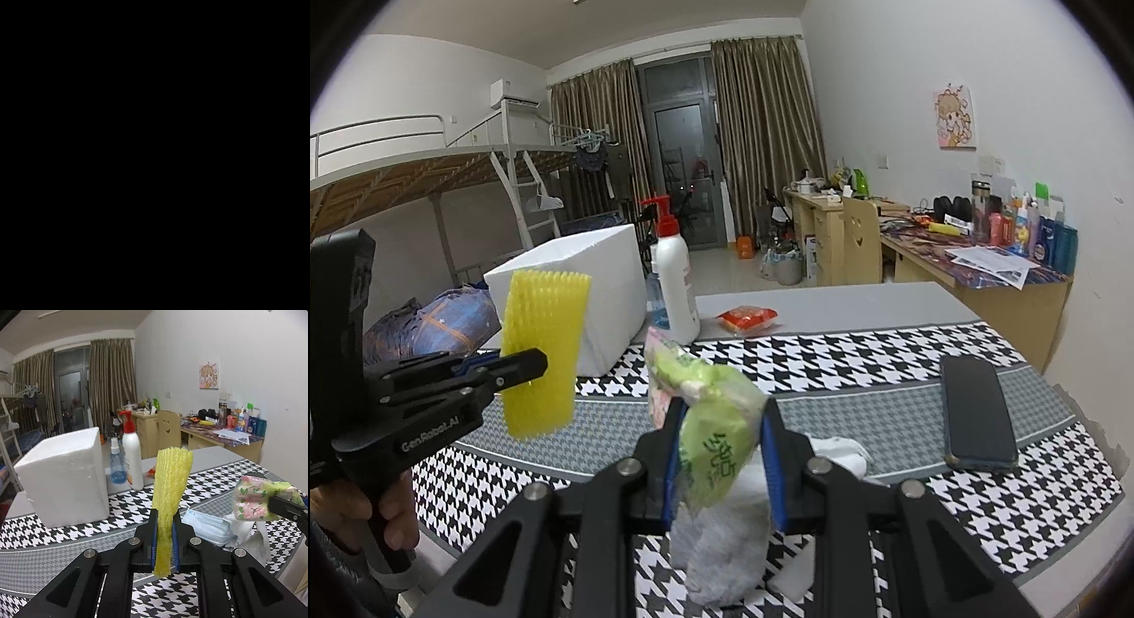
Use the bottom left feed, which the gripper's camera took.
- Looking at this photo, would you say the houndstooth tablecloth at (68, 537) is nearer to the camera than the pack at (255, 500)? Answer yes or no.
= No.
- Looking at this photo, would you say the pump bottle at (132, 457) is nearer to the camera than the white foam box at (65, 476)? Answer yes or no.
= No.
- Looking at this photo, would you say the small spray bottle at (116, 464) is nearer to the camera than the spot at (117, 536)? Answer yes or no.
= No.
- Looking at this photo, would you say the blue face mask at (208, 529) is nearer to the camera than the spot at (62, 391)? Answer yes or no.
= Yes.
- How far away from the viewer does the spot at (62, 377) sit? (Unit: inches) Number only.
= 106.3
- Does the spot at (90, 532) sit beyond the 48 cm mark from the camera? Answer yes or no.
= No.
